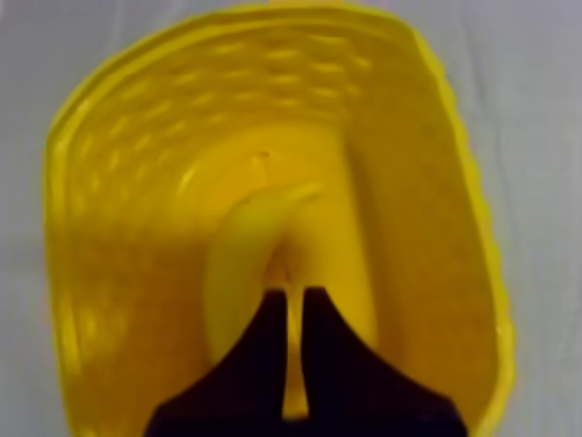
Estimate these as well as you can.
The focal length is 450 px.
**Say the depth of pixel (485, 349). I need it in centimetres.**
15.9

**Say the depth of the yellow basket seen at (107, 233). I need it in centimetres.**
22.7

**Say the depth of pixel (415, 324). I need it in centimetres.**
24.1

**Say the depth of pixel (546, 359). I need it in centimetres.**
25.1

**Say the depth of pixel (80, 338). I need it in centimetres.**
19.0

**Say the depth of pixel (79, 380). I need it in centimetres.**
17.9

